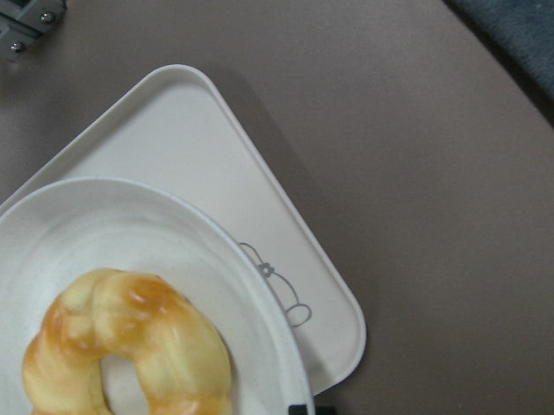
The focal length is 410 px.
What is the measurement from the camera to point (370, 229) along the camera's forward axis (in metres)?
0.236

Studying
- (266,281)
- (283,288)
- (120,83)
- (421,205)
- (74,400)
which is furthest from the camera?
(120,83)

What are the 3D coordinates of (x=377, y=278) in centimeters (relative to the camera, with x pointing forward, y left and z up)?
(23.5, -5.8, -4.1)

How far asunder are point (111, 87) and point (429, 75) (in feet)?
0.691

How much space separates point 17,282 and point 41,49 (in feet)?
0.592

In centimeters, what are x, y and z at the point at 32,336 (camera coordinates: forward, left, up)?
(22.7, 13.8, -7.3)

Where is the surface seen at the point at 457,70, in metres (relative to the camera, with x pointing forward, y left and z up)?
(0.221, -0.099, 0.075)

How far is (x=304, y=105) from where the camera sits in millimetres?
247

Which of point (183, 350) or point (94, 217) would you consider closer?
point (183, 350)

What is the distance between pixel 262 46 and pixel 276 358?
0.184 meters

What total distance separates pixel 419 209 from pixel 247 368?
0.126 meters

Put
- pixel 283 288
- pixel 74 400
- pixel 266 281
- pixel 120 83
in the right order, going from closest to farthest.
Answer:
pixel 266 281 → pixel 74 400 → pixel 283 288 → pixel 120 83

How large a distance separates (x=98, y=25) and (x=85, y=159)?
9.5 cm

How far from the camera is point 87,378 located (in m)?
0.201

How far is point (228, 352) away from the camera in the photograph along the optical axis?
0.636 feet

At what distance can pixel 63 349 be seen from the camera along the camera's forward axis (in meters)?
0.190

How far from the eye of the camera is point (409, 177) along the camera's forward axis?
23.0 centimetres

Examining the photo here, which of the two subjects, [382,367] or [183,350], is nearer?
[183,350]

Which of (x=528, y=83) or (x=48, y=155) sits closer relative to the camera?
(x=528, y=83)

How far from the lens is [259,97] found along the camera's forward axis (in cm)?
25.5

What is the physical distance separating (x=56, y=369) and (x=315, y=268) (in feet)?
0.473

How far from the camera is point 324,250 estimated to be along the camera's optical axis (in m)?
0.244

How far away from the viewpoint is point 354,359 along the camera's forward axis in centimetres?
23.4
